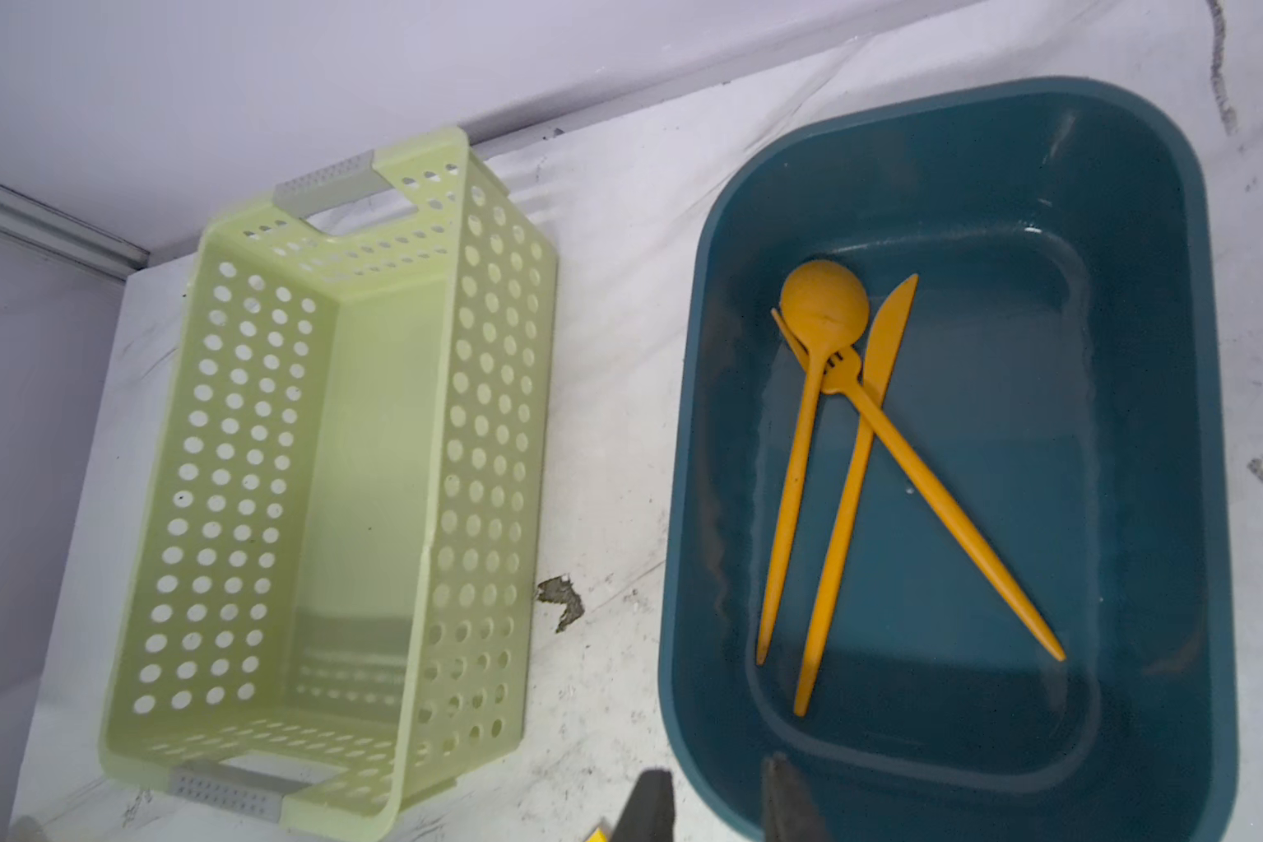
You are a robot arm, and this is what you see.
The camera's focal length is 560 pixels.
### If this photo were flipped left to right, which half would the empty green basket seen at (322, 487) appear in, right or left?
Right

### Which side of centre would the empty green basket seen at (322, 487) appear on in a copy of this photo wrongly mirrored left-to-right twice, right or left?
Left

